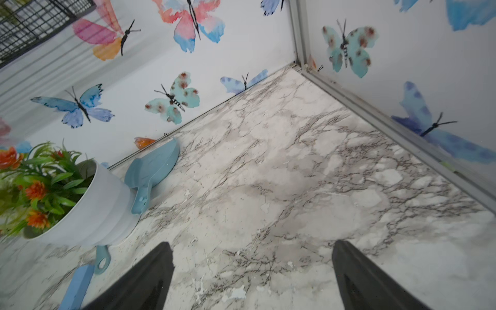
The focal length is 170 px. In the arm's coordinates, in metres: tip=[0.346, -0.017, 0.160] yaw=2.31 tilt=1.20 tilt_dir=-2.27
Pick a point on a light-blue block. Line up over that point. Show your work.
Light-blue block: at (73, 289)
Spot straight below the gripper: (293, 287)
Gap right in the picture ≈ -0.366 m
Gap up in the picture ≈ 0.005 m
Picture right, in the arm's axes = (cos(yaw), sin(yaw)) = (cos(2.31), sin(2.31)) = (-0.674, 0.739)
Picture up, in the arm's axes = (-sin(yaw), cos(yaw)) = (-0.739, -0.674)
Move = gap right * picture right + gap up * picture up = -0.366 * (-0.674, 0.739) + 0.005 * (-0.739, -0.674) = (0.243, -0.274) m
New position = tip + move = (0.346, -0.017) + (0.243, -0.274) = (0.589, -0.291) m
Length of the move = sqrt(0.243^2 + (-0.274)^2) = 0.366 m
Lined up to begin with (within 0.02 m)? 0.366 >= 0.02, so no
